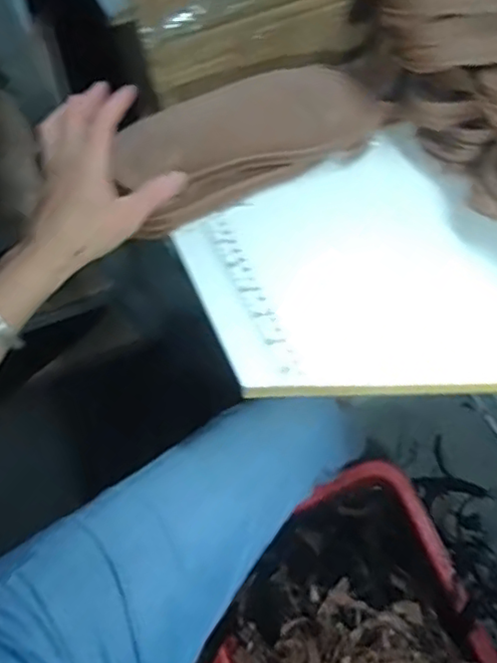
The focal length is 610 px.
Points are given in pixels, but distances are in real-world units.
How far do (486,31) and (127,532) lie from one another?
52.7cm

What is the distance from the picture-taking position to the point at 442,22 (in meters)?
0.44

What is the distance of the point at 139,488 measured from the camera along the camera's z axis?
0.62 metres

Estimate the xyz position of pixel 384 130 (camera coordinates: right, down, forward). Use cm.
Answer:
(13.0, -19.4, 55.4)

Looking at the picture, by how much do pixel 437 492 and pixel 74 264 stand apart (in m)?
1.02

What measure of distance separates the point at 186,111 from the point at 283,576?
789 millimetres

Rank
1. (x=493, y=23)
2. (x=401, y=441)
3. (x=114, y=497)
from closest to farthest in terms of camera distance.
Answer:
(x=493, y=23) → (x=114, y=497) → (x=401, y=441)

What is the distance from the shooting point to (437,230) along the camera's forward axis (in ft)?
1.81

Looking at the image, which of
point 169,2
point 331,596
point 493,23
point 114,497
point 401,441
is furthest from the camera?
point 401,441

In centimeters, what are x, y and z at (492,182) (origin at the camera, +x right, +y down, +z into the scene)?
(20.6, -12.6, 49.1)

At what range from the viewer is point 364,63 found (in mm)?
581

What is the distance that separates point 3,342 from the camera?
0.45 meters

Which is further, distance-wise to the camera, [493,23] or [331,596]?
[331,596]

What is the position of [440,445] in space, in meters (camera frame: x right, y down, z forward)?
(0.381, 0.215, 1.260)

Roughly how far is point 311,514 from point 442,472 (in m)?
0.35

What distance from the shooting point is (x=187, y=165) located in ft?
1.75

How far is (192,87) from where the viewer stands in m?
0.56

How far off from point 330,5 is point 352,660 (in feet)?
2.83

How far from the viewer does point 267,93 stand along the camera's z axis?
1.805ft

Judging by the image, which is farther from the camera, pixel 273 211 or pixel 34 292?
pixel 273 211

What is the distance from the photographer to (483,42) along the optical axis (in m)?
0.45

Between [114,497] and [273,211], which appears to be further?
[114,497]

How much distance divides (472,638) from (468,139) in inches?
28.36
